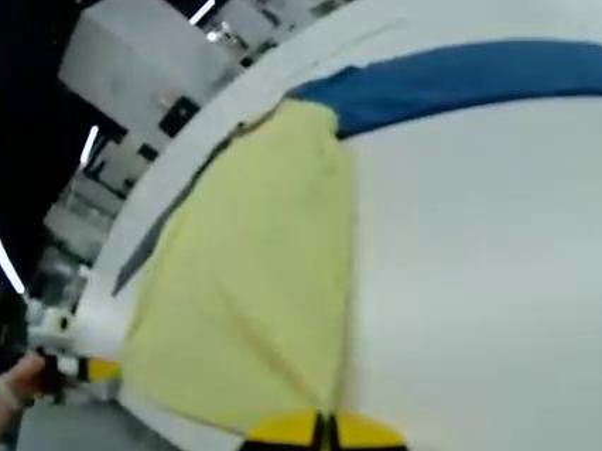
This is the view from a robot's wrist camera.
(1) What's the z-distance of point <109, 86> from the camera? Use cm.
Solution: 239.9 centimeters
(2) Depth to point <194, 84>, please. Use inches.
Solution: 100.0 inches
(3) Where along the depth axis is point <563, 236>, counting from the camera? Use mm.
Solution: 91 millimeters
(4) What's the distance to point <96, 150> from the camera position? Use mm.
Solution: 4625 millimeters
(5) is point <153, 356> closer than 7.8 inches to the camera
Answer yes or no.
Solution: no
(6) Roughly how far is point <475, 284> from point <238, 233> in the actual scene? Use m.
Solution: 0.204 meters
